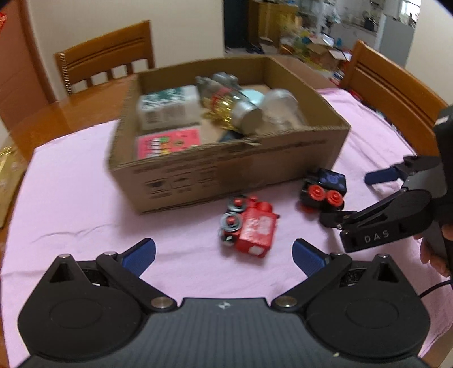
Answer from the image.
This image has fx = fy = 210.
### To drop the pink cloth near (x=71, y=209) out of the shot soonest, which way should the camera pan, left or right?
right

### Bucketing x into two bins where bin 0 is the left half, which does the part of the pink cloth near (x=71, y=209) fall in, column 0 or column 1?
column 0

